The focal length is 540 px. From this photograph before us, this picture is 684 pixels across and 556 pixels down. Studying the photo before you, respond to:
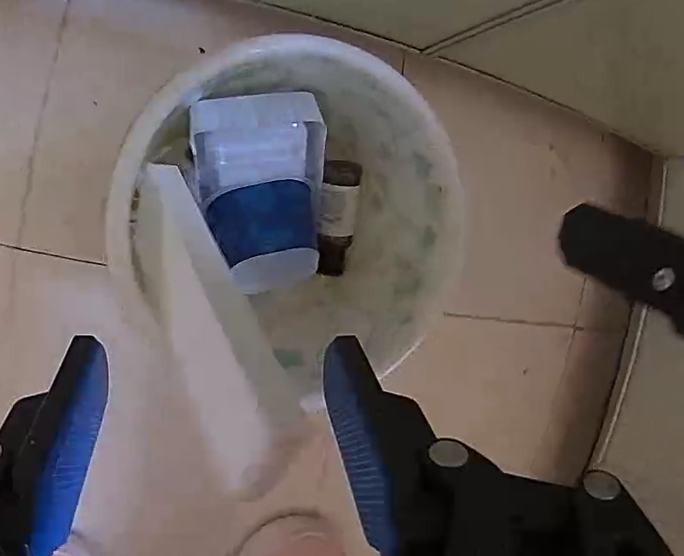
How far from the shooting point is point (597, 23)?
0.30 metres

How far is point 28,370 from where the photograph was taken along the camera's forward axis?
0.37m

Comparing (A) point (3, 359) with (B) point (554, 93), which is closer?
(A) point (3, 359)

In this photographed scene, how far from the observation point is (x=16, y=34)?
0.33m

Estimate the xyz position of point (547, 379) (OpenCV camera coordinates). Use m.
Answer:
(0.238, 0.118, 0.579)

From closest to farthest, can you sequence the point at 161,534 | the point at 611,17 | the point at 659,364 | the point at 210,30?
the point at 611,17
the point at 210,30
the point at 161,534
the point at 659,364

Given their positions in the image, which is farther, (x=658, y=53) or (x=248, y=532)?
(x=248, y=532)

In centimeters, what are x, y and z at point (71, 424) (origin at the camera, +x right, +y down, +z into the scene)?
(-4.5, 2.6, 8.2)

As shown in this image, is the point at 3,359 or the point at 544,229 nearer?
the point at 3,359

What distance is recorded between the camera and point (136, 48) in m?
0.36

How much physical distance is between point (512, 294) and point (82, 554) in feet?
1.56

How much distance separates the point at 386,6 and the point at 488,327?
321 mm

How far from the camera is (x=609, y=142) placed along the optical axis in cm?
55.7

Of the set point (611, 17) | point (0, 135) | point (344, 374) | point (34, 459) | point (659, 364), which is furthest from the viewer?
point (659, 364)

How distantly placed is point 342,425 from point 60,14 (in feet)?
1.28

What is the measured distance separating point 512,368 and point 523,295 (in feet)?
0.25

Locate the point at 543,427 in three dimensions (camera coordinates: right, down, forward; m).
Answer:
(0.245, 0.177, 0.593)

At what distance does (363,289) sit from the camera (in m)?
0.31

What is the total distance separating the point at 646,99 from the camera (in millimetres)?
411

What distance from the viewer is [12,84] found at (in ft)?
1.08

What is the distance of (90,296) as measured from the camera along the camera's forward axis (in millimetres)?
380

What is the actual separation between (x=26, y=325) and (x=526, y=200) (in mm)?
470
